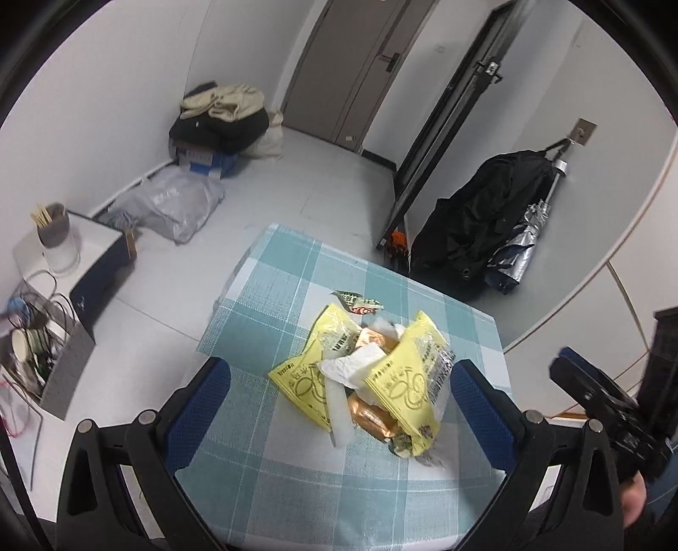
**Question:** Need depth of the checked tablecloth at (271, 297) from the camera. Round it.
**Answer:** approximately 28 centimeters

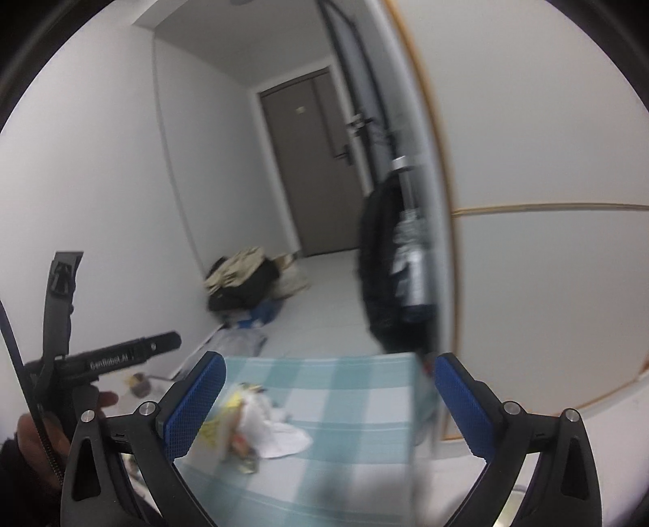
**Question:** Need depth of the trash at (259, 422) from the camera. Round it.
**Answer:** approximately 32 centimeters

